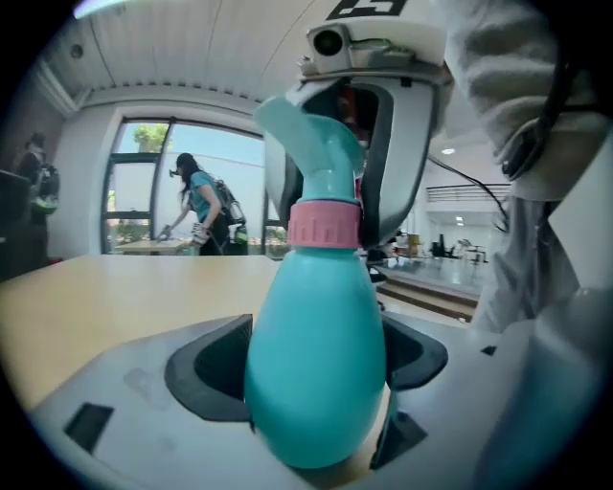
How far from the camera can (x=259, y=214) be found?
2370 millimetres

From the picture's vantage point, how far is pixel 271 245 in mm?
2593

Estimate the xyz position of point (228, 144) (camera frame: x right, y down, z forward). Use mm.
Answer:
(-1342, -1675, 1916)

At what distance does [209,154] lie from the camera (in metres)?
1.78

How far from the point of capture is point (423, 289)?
202.4 cm

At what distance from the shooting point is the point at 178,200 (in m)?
1.64

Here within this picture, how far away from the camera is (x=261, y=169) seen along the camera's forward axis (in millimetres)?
2295

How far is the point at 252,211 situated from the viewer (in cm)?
230.2

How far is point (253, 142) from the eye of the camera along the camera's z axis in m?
2.13
